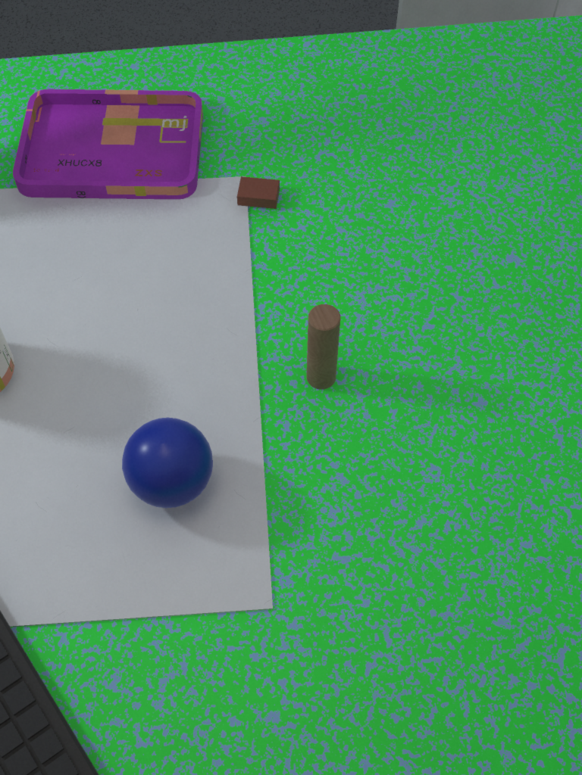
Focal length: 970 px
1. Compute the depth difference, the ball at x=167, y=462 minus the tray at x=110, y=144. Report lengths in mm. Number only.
-242
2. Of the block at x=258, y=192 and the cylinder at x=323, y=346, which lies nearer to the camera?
cylinder
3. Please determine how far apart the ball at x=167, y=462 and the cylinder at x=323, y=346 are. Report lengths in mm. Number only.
149
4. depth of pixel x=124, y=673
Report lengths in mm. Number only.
674
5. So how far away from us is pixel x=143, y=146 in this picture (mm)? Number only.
927
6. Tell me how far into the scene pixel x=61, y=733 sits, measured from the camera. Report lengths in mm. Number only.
638
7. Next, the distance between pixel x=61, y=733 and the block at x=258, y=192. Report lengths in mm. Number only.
488
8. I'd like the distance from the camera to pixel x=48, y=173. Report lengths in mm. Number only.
909
